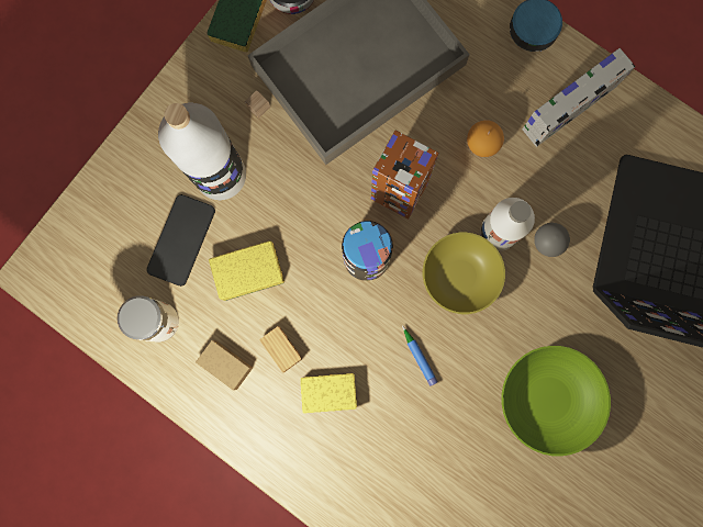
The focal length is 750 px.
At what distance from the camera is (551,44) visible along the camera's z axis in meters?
1.29

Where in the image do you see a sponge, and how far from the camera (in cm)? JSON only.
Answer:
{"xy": [328, 393], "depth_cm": 118.4}

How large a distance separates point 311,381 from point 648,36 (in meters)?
1.40

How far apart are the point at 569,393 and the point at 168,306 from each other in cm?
66.4

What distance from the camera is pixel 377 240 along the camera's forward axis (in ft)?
3.63

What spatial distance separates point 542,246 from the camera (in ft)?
3.96

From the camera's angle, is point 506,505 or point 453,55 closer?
point 506,505

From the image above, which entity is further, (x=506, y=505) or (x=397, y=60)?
(x=397, y=60)

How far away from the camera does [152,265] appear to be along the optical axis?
1.25m

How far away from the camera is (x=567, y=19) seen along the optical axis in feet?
6.51

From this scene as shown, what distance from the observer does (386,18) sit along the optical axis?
130.6 cm

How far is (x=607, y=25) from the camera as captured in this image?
1.98 metres

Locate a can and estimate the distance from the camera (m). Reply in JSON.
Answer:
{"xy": [147, 320], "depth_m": 1.121}

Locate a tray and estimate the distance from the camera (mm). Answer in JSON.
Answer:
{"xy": [356, 67], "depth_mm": 1295}

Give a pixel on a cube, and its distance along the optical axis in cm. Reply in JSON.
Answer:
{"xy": [257, 103], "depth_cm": 126.1}

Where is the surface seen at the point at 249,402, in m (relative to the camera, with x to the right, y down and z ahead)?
(-0.166, 0.227, 1.223)

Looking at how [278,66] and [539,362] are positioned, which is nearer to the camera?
[539,362]

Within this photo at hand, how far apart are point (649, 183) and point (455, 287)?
370 millimetres

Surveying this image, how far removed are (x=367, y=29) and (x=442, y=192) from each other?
0.32 m

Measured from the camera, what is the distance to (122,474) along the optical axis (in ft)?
6.03

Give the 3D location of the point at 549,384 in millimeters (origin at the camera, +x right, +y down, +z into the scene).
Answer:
(322, 197, 1217)
